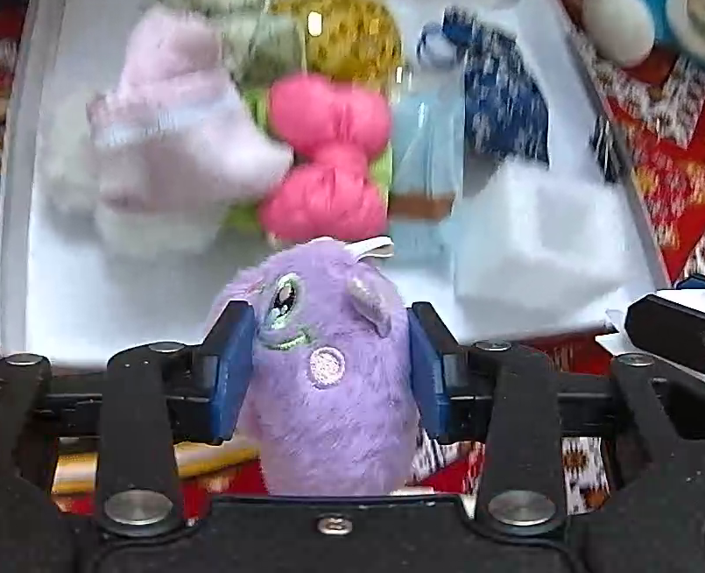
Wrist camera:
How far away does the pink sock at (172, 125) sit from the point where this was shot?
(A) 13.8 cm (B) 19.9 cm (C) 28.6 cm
B
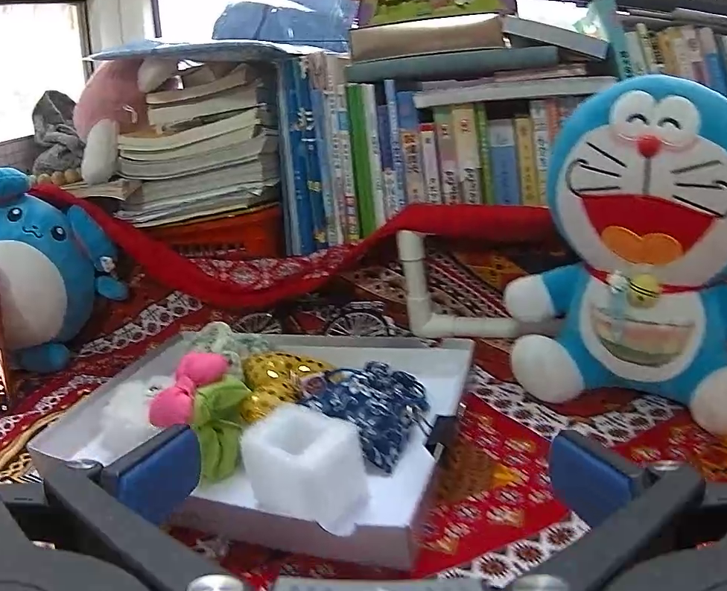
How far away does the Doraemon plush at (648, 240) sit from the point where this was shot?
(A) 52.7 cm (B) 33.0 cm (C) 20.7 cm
B
